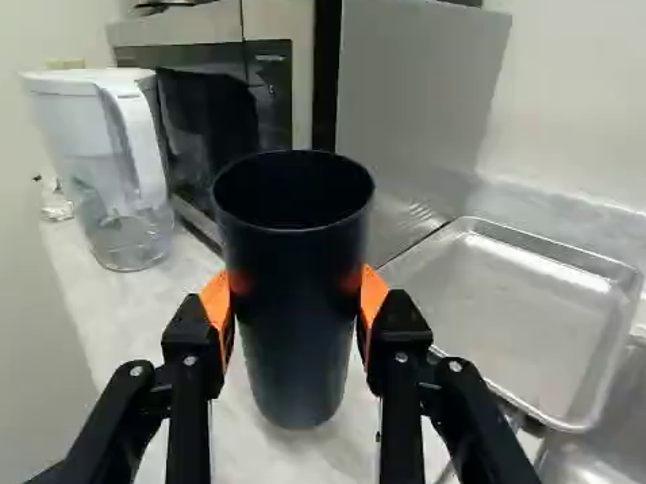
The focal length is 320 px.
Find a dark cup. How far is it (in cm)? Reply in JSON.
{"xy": [293, 208], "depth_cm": 18.4}
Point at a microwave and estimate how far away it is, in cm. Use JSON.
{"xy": [377, 77], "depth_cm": 27.8}
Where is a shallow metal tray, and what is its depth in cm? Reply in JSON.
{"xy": [537, 310], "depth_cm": 37.9}
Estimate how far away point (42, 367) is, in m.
0.86
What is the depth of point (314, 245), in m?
0.12
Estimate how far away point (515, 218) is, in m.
0.52
